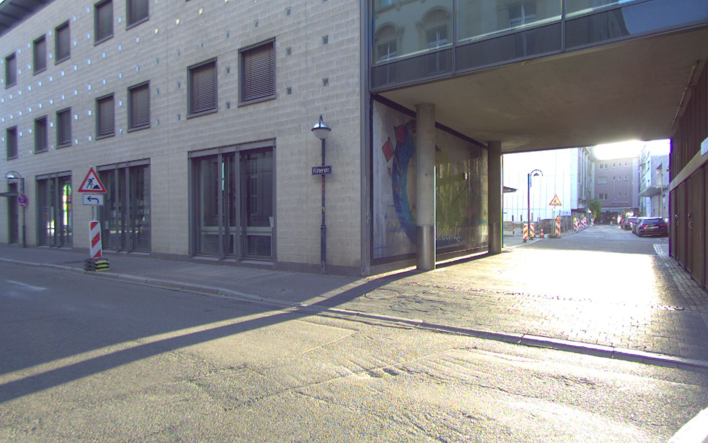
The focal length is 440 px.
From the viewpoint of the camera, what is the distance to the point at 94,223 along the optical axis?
46.7ft

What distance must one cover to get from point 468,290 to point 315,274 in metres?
3.74

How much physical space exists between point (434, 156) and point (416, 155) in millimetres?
1563

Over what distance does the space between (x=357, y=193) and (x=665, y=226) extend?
31458mm

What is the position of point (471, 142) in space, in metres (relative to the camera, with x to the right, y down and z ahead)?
(4.38, -2.81, 16.42)

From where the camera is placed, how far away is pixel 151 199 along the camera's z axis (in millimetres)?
14837

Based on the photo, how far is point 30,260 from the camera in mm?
15314

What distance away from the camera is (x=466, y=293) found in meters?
8.01

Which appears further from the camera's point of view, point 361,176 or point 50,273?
point 50,273

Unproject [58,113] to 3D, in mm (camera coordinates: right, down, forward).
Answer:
(-13223, -4625, 18907)

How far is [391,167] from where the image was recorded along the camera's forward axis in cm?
1111

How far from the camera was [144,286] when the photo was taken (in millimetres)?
9907

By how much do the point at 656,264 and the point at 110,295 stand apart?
14.3 metres

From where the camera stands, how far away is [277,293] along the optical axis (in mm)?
8580

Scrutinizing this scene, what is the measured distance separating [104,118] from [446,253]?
14.0 metres

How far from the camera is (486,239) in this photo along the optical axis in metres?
17.9

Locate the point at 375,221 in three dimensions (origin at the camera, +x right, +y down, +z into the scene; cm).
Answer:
(50, 1, 1044)

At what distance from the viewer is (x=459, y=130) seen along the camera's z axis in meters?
15.2

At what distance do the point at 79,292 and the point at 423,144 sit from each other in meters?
8.59

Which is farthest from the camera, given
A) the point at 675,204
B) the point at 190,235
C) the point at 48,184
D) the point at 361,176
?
the point at 48,184

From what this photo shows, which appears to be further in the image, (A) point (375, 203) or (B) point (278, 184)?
(B) point (278, 184)

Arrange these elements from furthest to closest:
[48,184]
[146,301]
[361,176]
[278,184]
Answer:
[48,184]
[278,184]
[361,176]
[146,301]

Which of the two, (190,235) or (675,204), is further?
(675,204)
